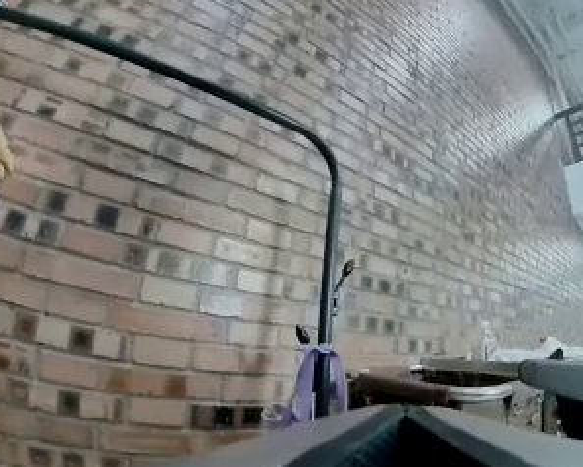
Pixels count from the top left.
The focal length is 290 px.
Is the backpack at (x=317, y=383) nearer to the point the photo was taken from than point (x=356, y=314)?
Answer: Yes.
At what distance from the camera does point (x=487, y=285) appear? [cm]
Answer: 116.6 cm.
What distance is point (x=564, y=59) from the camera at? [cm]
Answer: 327.0 cm.
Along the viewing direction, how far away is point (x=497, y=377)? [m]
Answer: 0.583 m.
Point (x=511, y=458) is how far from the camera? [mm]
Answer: 50 mm.
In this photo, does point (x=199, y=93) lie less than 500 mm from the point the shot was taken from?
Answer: No.
